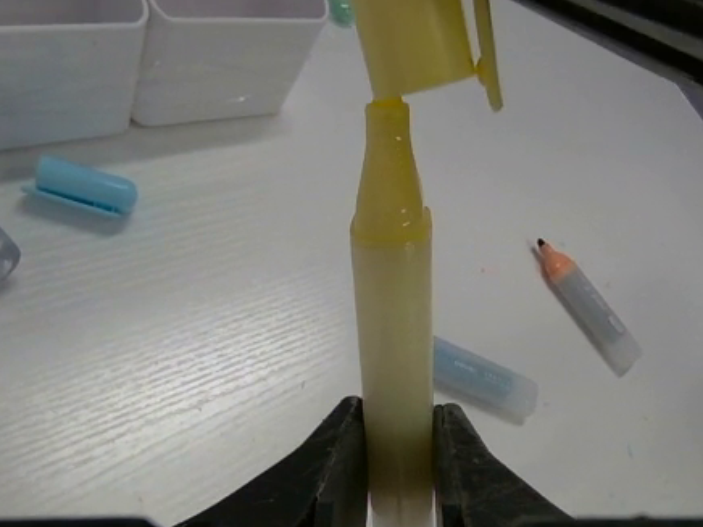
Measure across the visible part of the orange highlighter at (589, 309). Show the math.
True span ≈ 10.3 cm
Edge pixels: (537, 240), (631, 365)
Span in pixels = √((631 − 537)² + (365 − 240)²) = 156 px
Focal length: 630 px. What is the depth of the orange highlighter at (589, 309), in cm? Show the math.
Distance = focal length × true span / span in pixels = 630 × 10.3 / 156 = 41.6 cm
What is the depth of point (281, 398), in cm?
29.5
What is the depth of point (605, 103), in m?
0.555
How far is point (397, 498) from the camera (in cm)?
12.9
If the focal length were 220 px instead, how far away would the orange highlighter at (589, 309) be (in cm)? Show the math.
Distance = focal length × true span / span in pixels = 220 × 10.3 / 156 = 14.5 cm
